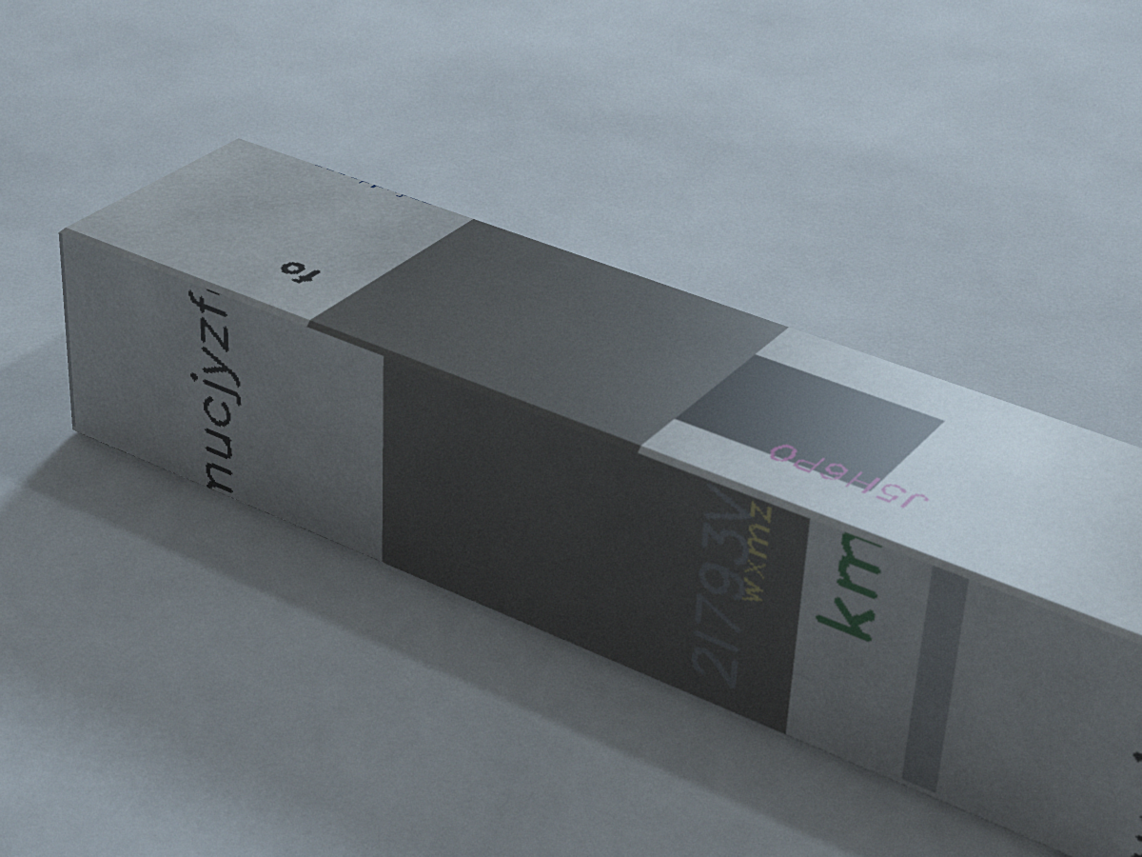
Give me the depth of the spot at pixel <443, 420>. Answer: 36.2 centimetres
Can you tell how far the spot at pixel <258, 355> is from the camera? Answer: 37.8 centimetres
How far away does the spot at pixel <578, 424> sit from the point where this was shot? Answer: 34.9 centimetres
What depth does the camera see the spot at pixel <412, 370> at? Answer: 36.1 centimetres
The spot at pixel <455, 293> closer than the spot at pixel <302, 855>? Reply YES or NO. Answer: NO
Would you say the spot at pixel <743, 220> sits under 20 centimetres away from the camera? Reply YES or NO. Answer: NO
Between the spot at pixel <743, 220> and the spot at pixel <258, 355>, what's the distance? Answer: 14.0 centimetres
